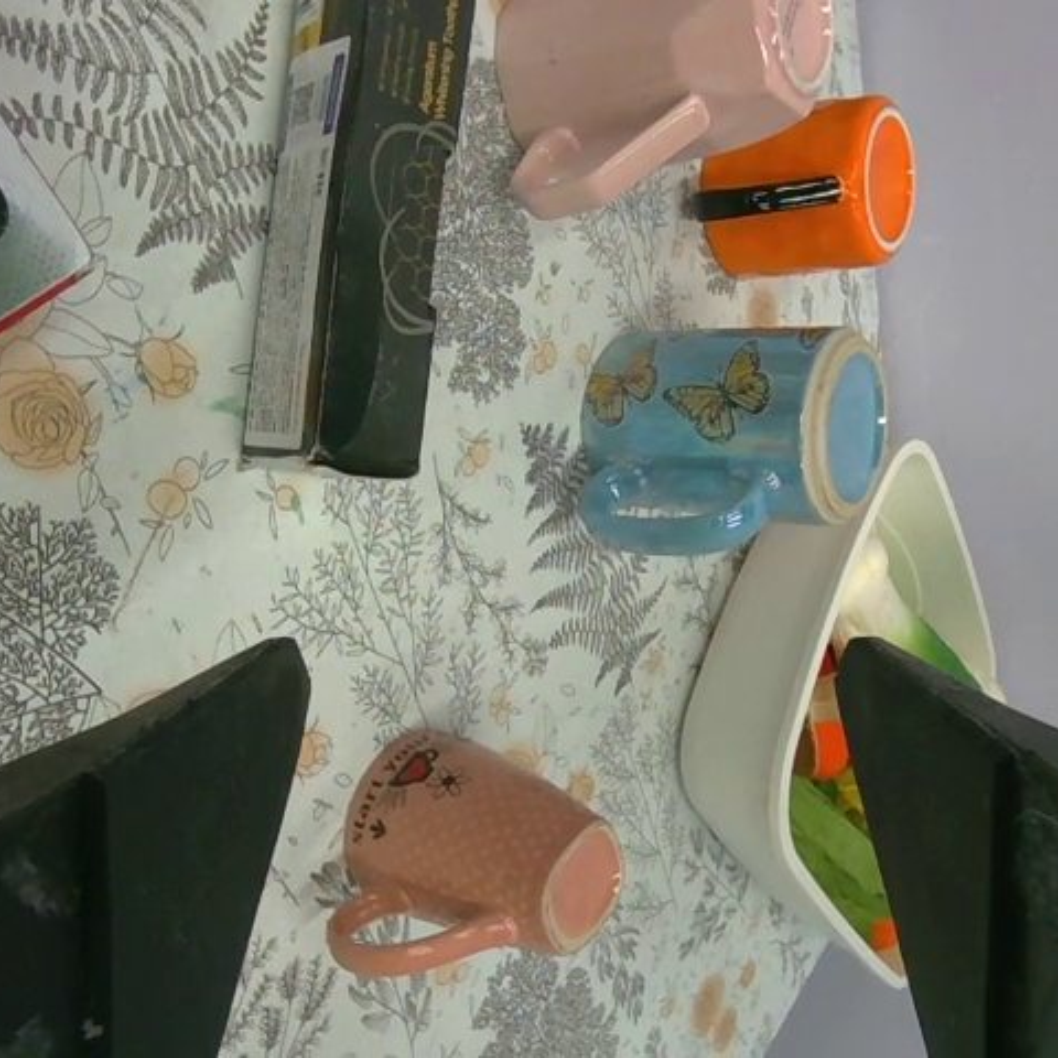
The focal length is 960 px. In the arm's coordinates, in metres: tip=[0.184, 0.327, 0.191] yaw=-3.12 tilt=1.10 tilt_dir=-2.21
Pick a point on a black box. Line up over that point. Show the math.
Black box: pixel (382, 54)
Where the gripper would land: (70, 567)
Offset right in the picture: about 0.071 m
Offset up in the picture: about 0.146 m
Picture right, in the arm's axes = (cos(yaw), sin(yaw)) = (cos(-3.12), sin(-3.12)) = (-1.000, -0.022)
Picture up, in the arm's axes = (-sin(yaw), cos(yaw)) = (0.022, -1.000)
Move = offset right * picture right + offset up * picture up = 0.071 * (-1.000, -0.022) + 0.146 * (0.022, -1.000) = (-0.068, -0.148) m
New position = tip + move = (0.184, 0.327) + (-0.068, -0.148) = (0.116, 0.179) m
Length of the move = sqrt((-0.068)^2 + (-0.148)^2) = 0.163 m
Lined up to begin with (within 0.02 m)? 0.163 >= 0.02, so no
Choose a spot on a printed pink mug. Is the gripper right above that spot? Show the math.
Printed pink mug: pixel (646, 82)
Where the gripper would land: (70, 567)
Offset right in the picture: about 0.176 m
Offset up in the picture: about 0.163 m
Picture right, in the arm's axes = (cos(yaw), sin(yaw)) = (cos(-3.12), sin(-3.12)) = (-1.000, -0.022)
Picture up, in the arm's axes = (-sin(yaw), cos(yaw)) = (0.022, -1.000)
Move = offset right * picture right + offset up * picture up = 0.176 * (-1.000, -0.022) + 0.163 * (0.022, -1.000) = (-0.172, -0.167) m
New position = tip + move = (0.184, 0.327) + (-0.172, -0.167) = (0.012, 0.160) m
Length of the move = sqrt((-0.172)^2 + (-0.167)^2) = 0.240 m
Lined up (within 0.02 m)? 0.240 >= 0.02, so no
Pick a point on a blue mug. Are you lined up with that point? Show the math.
Blue mug: pixel (732, 417)
Where the gripper would land: (70, 567)
Offset right in the picture: about 0.232 m
Offset up in the picture: about 0.045 m
Picture right, in the arm's axes = (cos(yaw), sin(yaw)) = (cos(-3.12), sin(-3.12)) = (-1.000, -0.022)
Picture up, in the arm's axes = (-sin(yaw), cos(yaw)) = (0.022, -1.000)
Move = offset right * picture right + offset up * picture up = 0.232 * (-1.000, -0.022) + 0.045 * (0.022, -1.000) = (-0.231, -0.050) m
New position = tip + move = (0.184, 0.327) + (-0.231, -0.050) = (-0.047, 0.277) m
Length of the move = sqrt((-0.231)^2 + (-0.050)^2) = 0.236 m
Lined up (within 0.02 m)? 0.236 >= 0.02, so no
